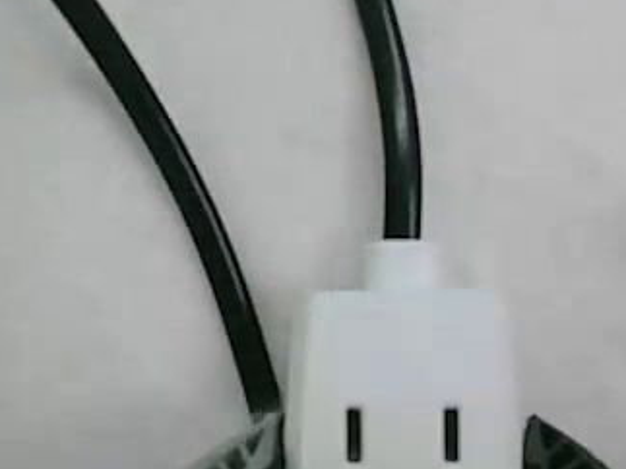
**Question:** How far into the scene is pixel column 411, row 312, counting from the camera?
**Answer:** Depth: 11.0 centimetres.

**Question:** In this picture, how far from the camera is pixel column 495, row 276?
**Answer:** Roughly 12.7 centimetres.

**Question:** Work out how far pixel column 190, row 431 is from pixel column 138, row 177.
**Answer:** That's roughly 4.0 centimetres.

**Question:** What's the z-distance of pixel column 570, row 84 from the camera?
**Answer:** Around 12.4 centimetres.

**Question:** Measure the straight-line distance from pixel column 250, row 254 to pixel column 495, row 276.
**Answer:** It's about 3.7 centimetres.

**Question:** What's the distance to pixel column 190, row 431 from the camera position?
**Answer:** I'd estimate 13.5 centimetres.

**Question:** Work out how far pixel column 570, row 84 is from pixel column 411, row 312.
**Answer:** They're about 4.2 centimetres apart.

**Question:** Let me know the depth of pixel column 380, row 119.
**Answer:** 12.7 centimetres from the camera.

